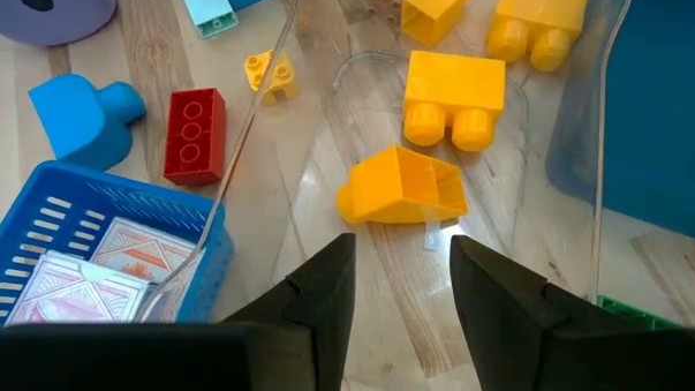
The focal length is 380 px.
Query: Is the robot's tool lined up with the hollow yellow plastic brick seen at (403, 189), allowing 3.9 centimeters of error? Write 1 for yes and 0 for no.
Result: 1
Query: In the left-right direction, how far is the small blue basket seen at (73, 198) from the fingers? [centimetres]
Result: left 18.8 centimeters
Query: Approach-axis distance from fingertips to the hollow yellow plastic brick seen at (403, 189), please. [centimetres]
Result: roughly 8.9 centimeters
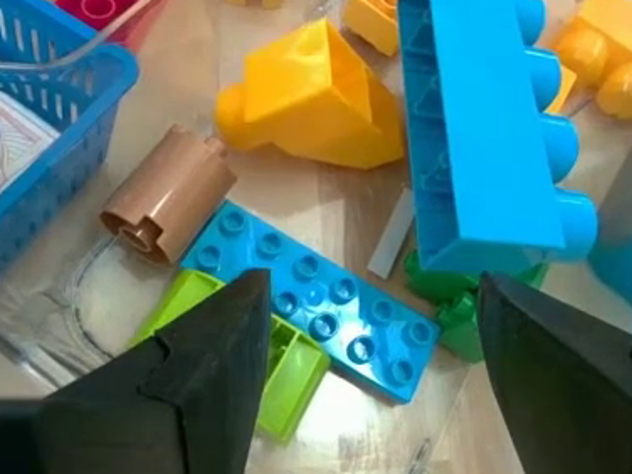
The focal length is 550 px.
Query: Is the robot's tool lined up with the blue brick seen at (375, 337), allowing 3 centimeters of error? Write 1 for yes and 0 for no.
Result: 0
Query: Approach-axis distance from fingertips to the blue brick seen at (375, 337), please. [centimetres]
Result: roughly 7.6 centimeters
